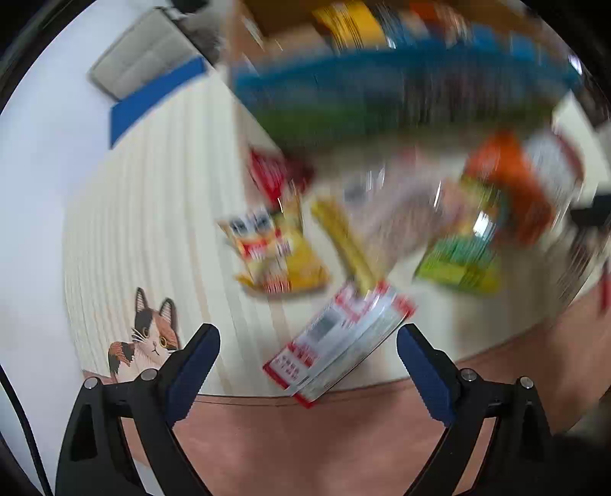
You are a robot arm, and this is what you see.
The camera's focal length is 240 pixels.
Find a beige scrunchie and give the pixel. not in view
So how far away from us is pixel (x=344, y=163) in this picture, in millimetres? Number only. 199
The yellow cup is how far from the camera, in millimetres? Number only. no yellow cup in view
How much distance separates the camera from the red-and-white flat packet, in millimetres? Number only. 196
